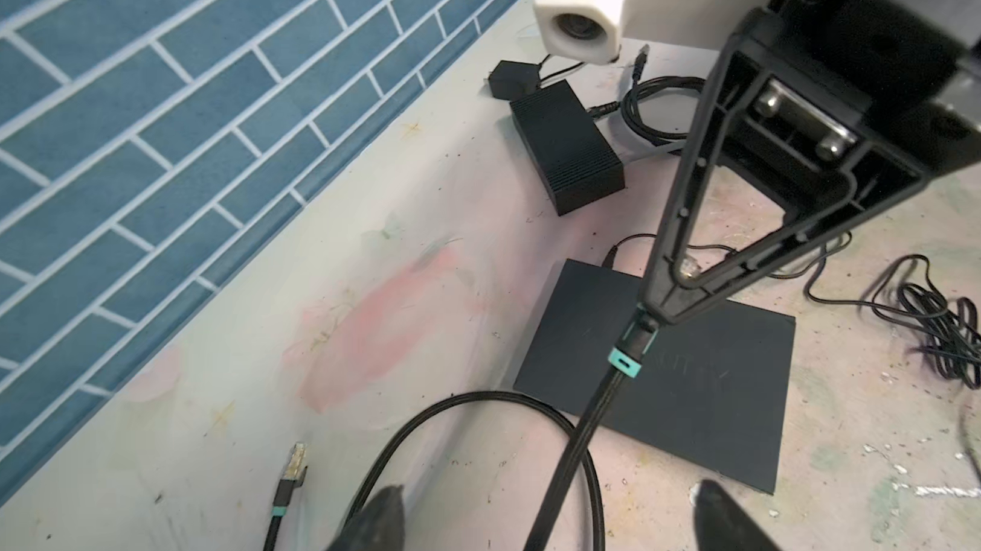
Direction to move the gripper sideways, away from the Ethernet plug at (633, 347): left.
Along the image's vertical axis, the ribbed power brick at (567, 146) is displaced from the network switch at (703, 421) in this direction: up.
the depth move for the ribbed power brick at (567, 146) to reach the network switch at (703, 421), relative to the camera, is closer
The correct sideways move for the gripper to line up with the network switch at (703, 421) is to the right.
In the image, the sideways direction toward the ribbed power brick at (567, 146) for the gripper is right.
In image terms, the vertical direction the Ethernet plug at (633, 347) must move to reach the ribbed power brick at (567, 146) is up.
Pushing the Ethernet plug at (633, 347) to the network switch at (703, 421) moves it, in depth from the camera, farther
